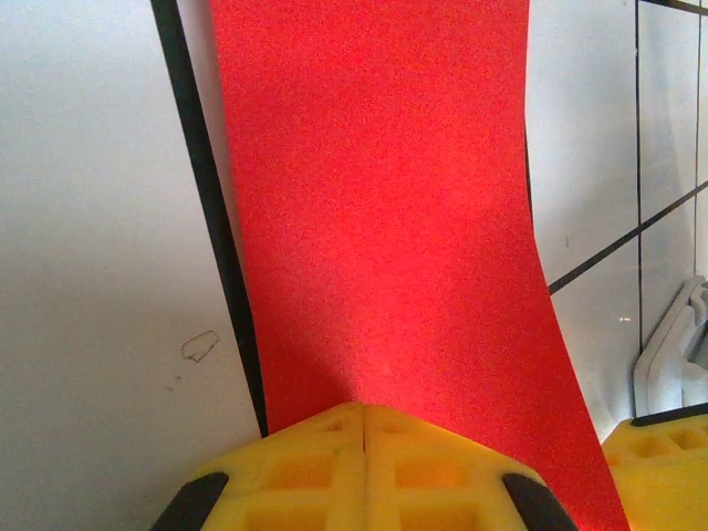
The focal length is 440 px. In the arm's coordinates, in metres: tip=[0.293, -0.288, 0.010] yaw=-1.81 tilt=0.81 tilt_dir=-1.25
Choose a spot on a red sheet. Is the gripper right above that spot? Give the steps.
Red sheet: at (376, 199)
Spot straight below the gripper: (352, 424)
Gap right in the image ~ 0.006 m
Gap up in the image ~ 0.049 m
Image right, in the arm's axes = (cos(yaw), sin(yaw)) = (cos(-1.81), sin(-1.81)) = (-0.237, -0.972)
Image up, in the arm's axes = (-sin(yaw), cos(yaw)) = (0.972, -0.237)
Move = gap right * image right + gap up * image up = 0.006 * (-0.237, -0.972) + 0.049 * (0.972, -0.237) = (0.046, -0.017) m
Goal = tip + move = (0.293, -0.288) + (0.046, -0.017) = (0.339, -0.305) m
Distance to move = sqrt(0.046**2 + (-0.017)**2) = 0.049 m
Lined up (within 0.02 m)? 0.049 >= 0.02, so no
